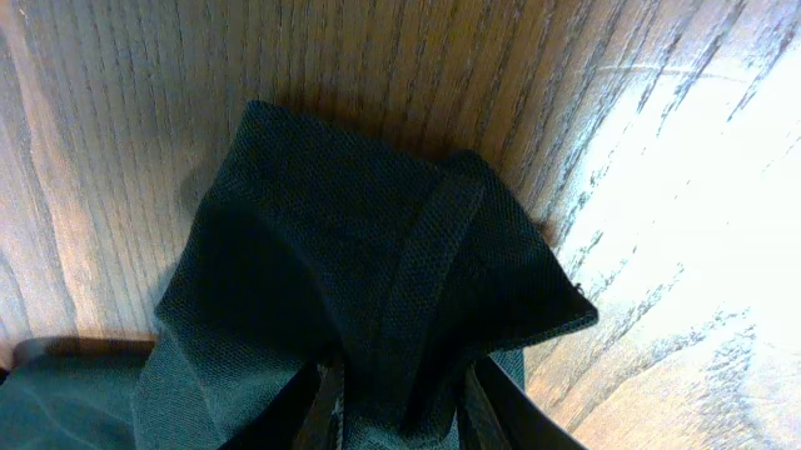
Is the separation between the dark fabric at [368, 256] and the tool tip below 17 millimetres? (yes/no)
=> no
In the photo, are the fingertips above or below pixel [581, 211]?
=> below
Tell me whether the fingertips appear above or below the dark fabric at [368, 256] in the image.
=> below
